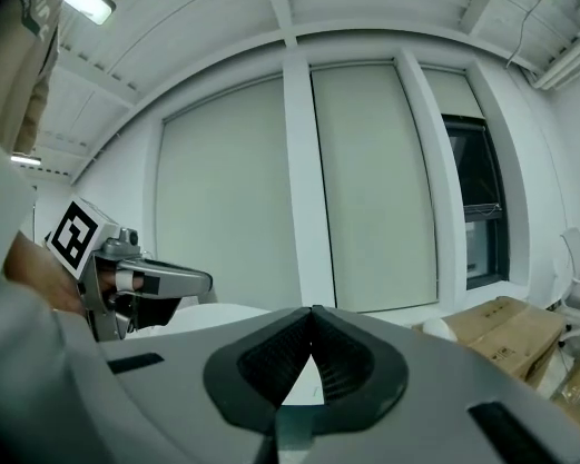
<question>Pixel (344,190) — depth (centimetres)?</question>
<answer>109.8</answer>
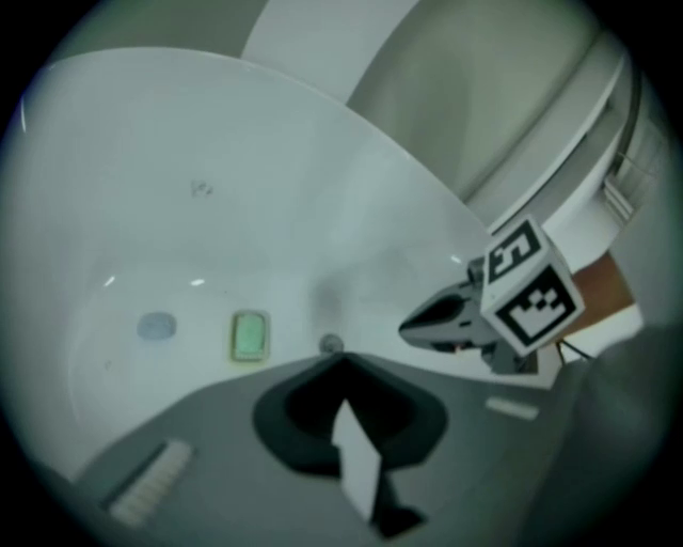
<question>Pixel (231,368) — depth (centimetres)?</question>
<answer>25.9</answer>
